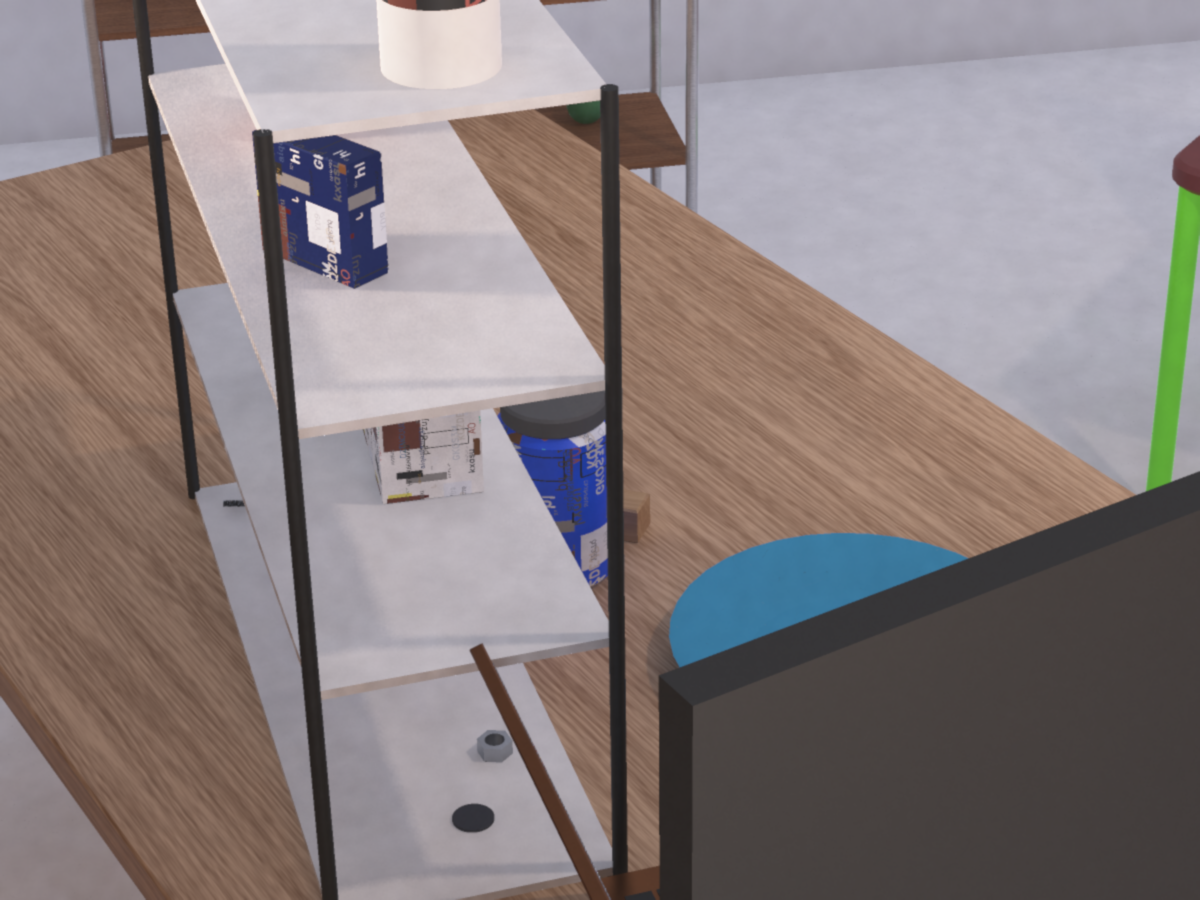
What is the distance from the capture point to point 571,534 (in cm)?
170.8

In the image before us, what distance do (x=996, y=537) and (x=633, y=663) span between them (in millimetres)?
296

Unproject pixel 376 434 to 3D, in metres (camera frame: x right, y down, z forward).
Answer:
(-0.132, -0.009, 1.509)

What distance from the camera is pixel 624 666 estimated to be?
1408mm

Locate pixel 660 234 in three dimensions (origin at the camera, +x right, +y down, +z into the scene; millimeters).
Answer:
(53, -188, 2224)

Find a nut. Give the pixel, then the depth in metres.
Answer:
[494,746], 1.565 metres

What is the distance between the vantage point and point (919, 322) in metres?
3.427

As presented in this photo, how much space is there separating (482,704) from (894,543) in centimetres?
31.8

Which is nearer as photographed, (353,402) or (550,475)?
(353,402)

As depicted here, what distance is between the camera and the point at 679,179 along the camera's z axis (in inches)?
151.09

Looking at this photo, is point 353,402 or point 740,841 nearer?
point 740,841

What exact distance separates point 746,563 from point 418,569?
0.337 m

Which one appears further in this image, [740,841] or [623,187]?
[623,187]

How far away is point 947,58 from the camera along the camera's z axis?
4220 mm

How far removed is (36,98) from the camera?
155.96 inches

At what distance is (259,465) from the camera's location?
61.62 inches

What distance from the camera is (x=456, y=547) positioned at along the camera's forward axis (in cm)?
148.1

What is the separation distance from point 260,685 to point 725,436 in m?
0.449

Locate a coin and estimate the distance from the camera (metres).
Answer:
[473,818], 1.518 metres
